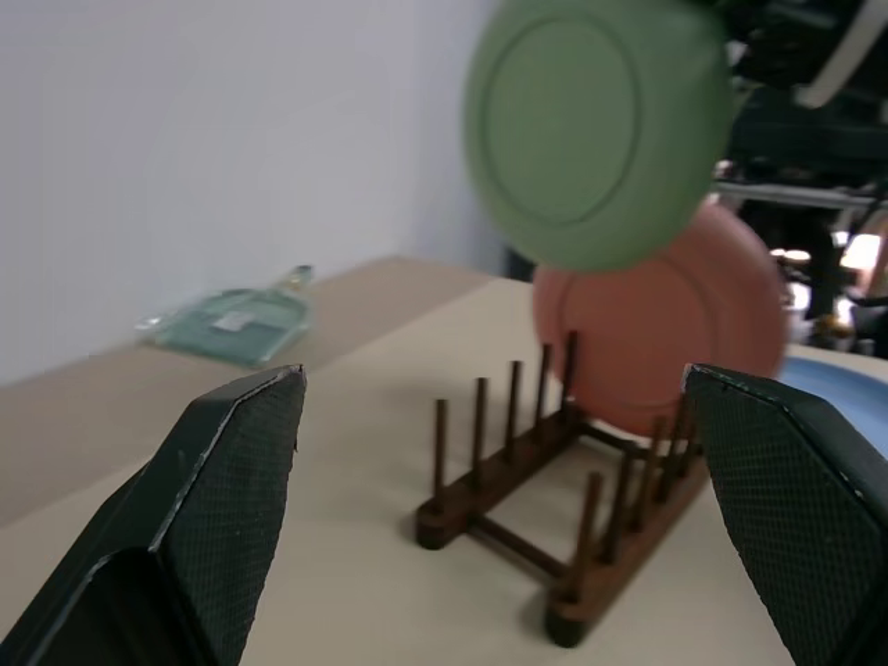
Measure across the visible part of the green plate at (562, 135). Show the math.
Actual size ≈ 14.2 cm
Opposite edges: (466, 135), (727, 135)
Apparent size = 727 − 466 = 261 px
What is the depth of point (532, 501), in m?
0.38
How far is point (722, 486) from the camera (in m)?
0.09
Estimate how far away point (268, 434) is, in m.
0.08
